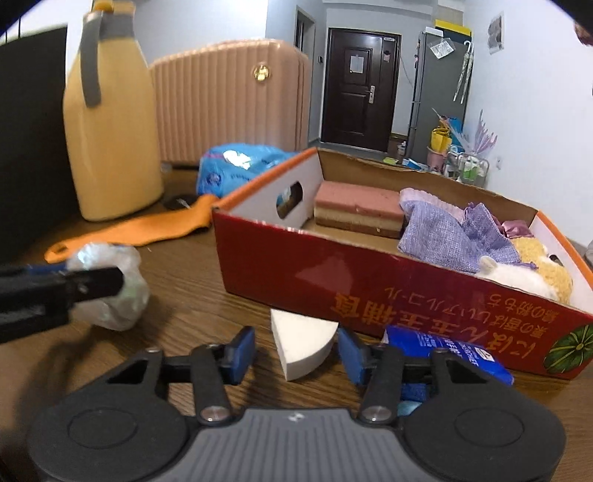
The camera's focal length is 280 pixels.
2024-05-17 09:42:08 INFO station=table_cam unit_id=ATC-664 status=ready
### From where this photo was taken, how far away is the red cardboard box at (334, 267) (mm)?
162 millimeters

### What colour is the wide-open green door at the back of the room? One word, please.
Brown, not green, and closed.

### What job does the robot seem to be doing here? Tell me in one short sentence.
It seems to be picking up small items from the table, perhaps to put them in the box.

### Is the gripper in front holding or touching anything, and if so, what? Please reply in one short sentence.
Its blue-tipped fingers are on either side of a white wedge-shaped piece.

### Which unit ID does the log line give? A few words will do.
Unit ID ATC-664

